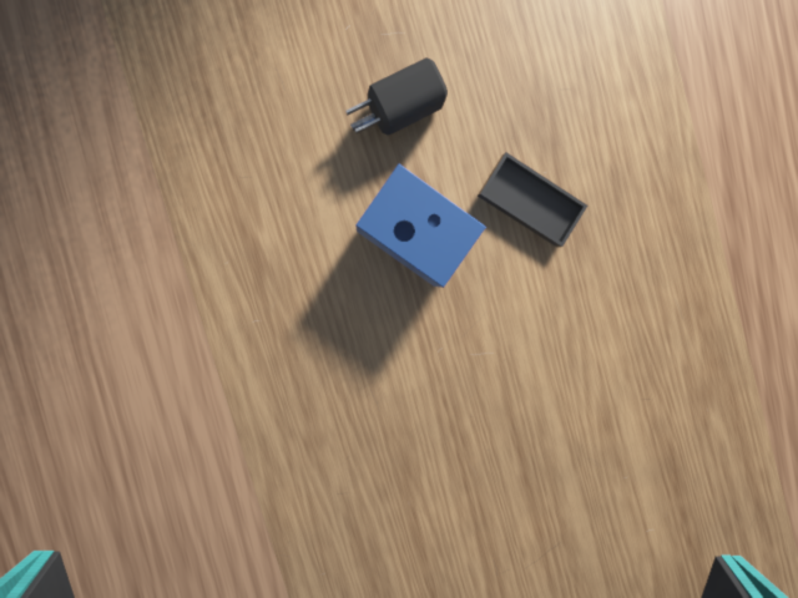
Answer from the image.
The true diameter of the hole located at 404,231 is 1.3 cm.
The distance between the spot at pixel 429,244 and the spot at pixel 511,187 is 8.5 cm.
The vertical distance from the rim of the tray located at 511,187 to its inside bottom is 0.8 cm.
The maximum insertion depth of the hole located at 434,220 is 0.3 cm.
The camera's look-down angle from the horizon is 85 deg.
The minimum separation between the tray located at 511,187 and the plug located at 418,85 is 5.1 cm.
